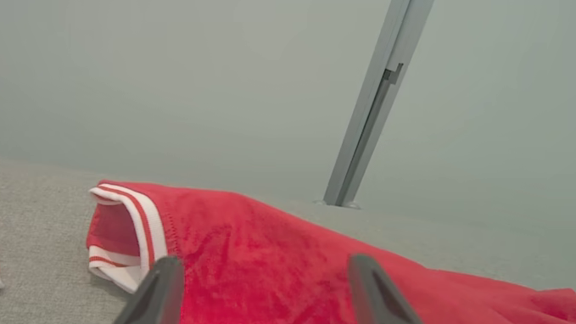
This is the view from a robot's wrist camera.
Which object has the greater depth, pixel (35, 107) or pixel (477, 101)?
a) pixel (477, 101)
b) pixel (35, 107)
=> a
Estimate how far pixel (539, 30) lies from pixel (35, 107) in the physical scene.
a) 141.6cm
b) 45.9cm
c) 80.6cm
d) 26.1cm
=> c
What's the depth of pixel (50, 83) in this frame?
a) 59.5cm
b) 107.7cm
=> a
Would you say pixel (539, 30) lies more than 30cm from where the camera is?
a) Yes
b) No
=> a
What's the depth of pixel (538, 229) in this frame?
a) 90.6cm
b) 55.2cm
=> a
